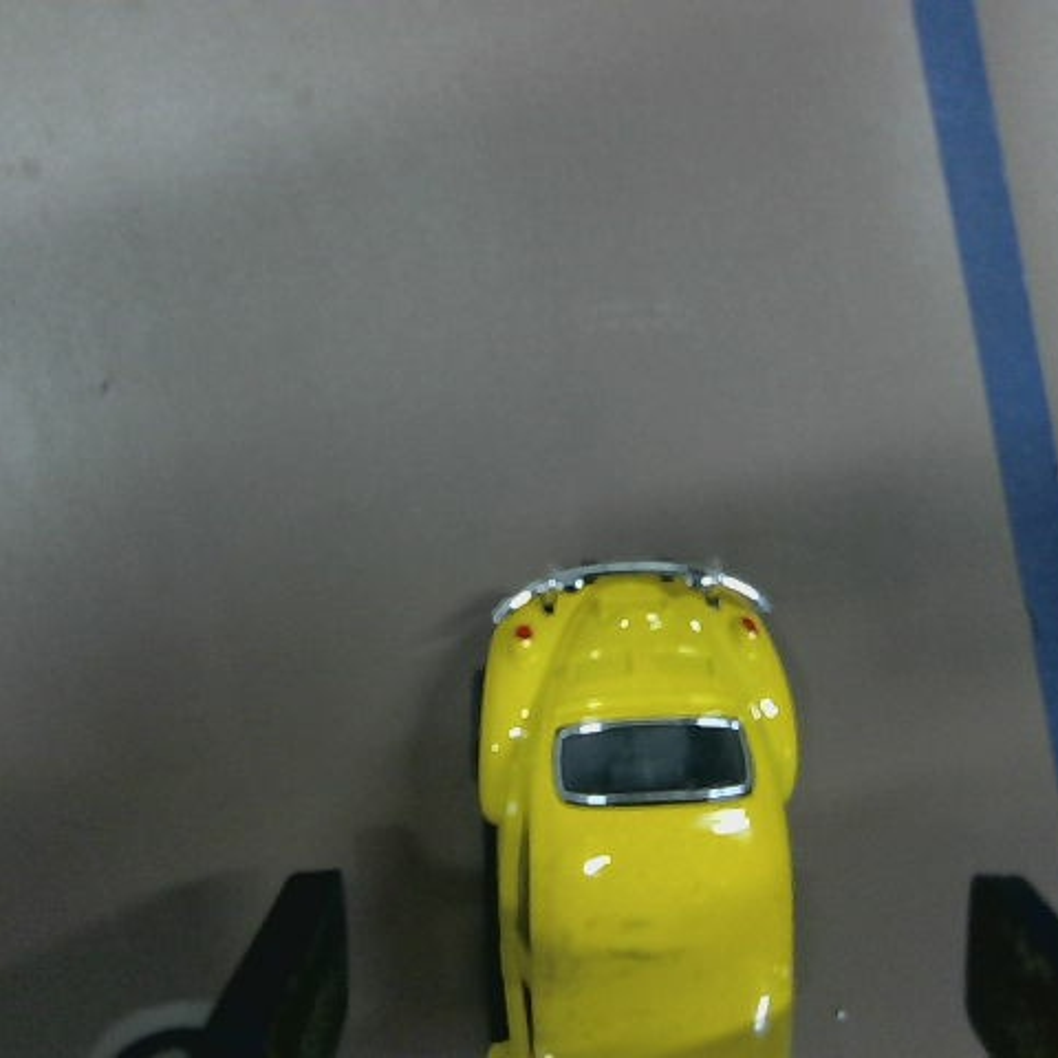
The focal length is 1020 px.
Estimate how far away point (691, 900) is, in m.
0.131
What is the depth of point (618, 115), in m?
0.158
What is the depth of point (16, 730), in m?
0.162
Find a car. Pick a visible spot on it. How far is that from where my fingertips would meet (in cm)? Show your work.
Where the fingertips would meet: at (647, 899), depth: about 16.0 cm
Car: at (638, 721), depth: about 13.8 cm
Ahead = object depth - fingertip depth = 13.8 - 16.0 = -2.2 cm
Right of the fingertips: about -0.3 cm
Down from the fingertips: about -3.2 cm
Distance = sqrt(ahead^2 + right^2 + down^2) = sqrt((-2.2)^2 + (-0.3)^2 + (-3.2)^2) = 3.9 cm
